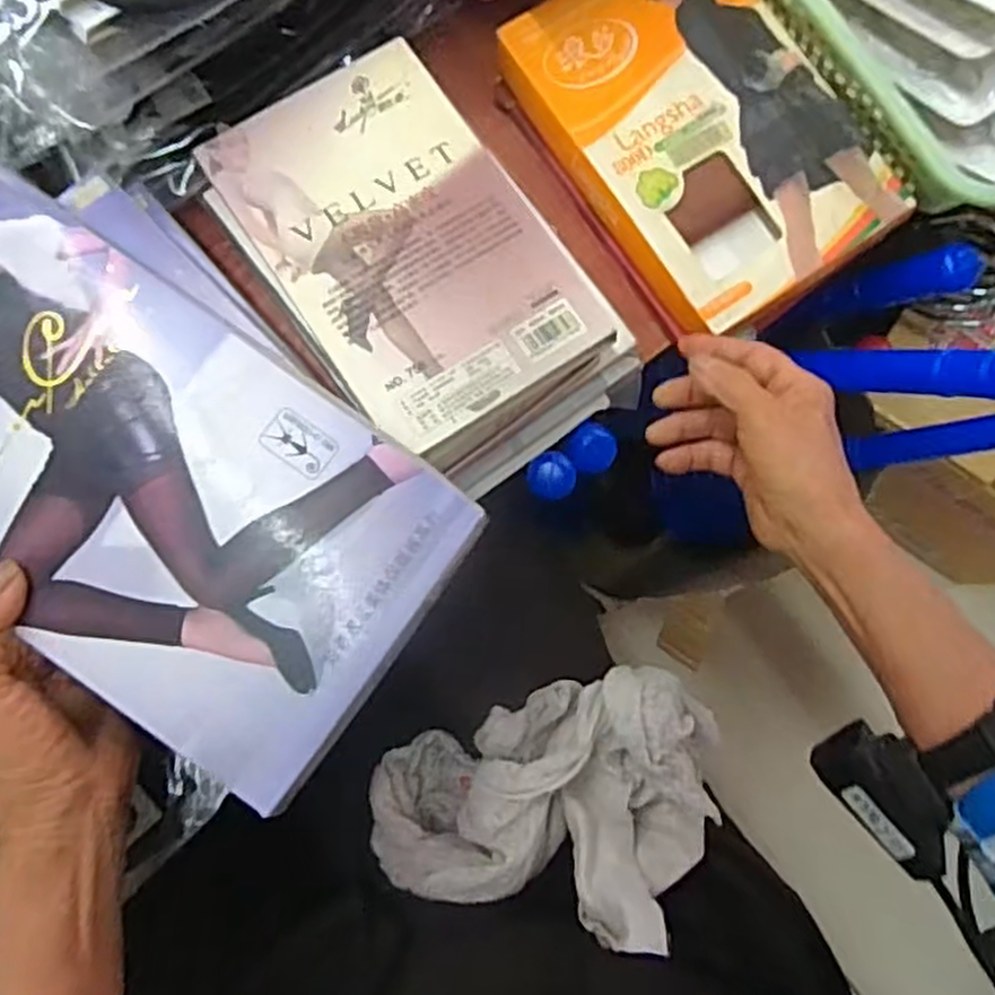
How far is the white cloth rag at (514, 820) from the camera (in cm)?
42.0
